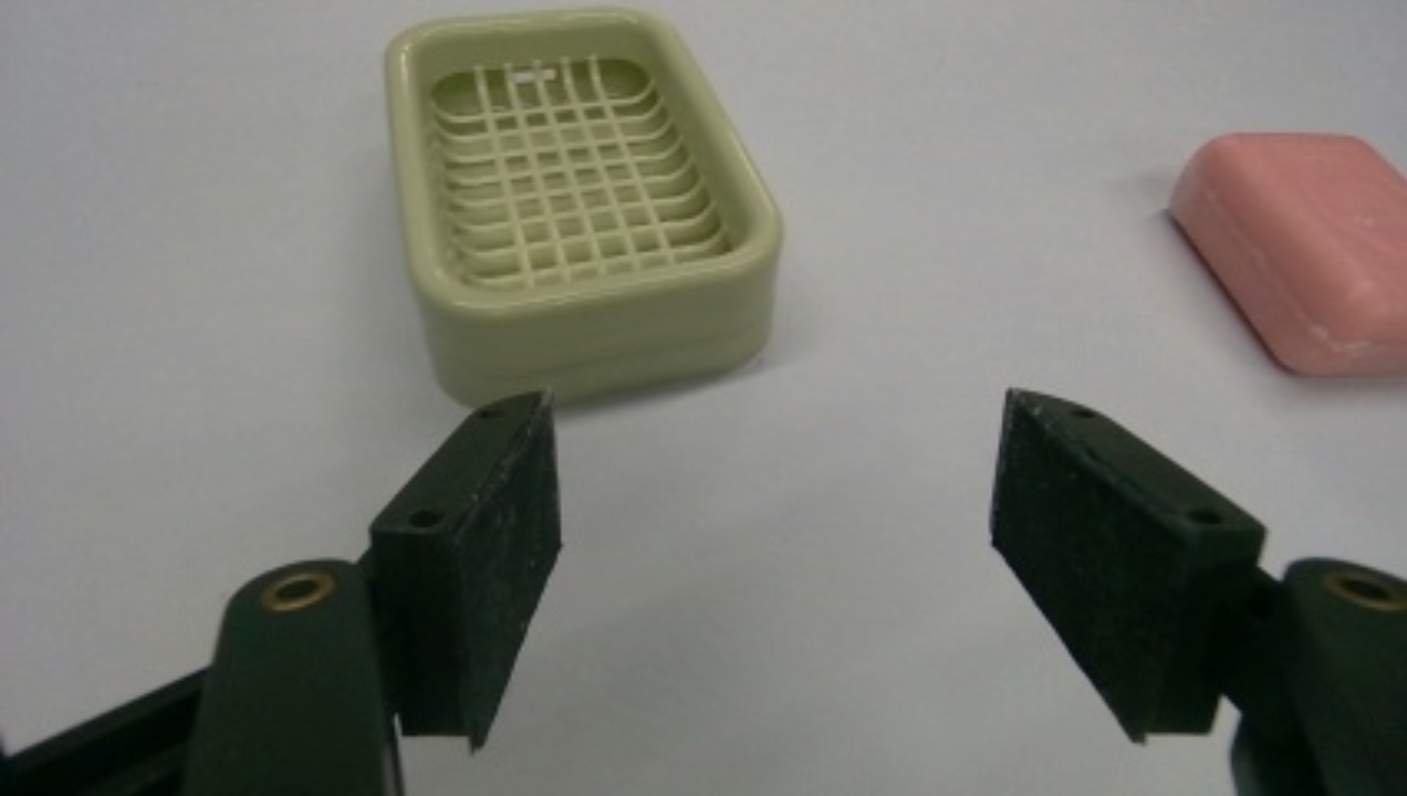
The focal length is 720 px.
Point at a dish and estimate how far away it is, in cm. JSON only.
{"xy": [579, 200], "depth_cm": 19.0}
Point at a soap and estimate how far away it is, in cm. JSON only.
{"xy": [1309, 250], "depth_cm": 18.6}
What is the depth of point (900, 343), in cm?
19.1
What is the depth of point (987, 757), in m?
0.13
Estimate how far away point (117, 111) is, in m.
0.22
